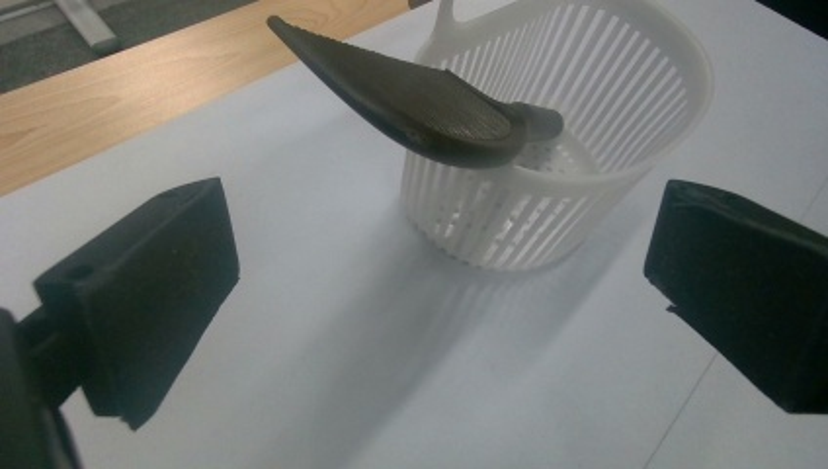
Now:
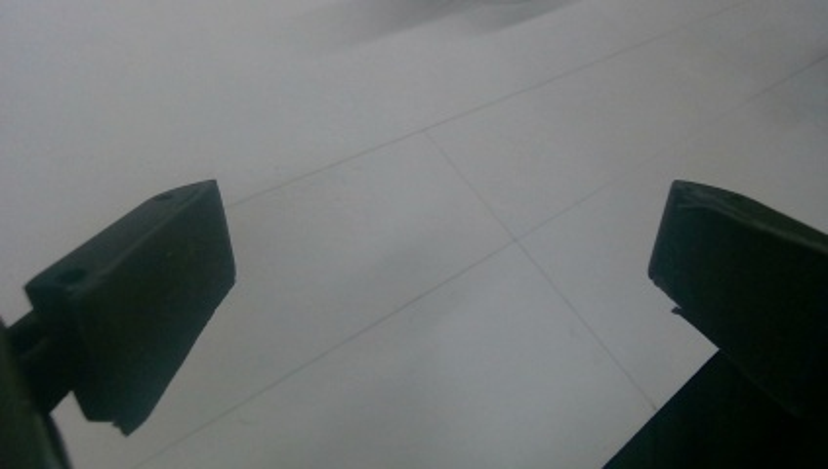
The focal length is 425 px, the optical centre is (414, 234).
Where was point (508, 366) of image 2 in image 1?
out of view
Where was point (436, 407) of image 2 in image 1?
out of view
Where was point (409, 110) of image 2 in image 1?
out of view
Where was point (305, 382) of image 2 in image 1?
out of view
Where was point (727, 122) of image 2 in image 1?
out of view
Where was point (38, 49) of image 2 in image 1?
out of view
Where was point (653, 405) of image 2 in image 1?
out of view
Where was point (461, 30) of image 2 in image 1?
[487, 371]
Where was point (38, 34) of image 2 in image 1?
out of view
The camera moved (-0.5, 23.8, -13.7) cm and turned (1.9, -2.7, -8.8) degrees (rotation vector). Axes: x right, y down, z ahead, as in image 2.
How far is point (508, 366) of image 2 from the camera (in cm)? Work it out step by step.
In image 1: out of view, so can't triangulate
Depth by eye ≈ 20.3 cm
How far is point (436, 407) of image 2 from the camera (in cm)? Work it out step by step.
In image 1: out of view, so can't triangulate
Depth by eye ≈ 18.8 cm
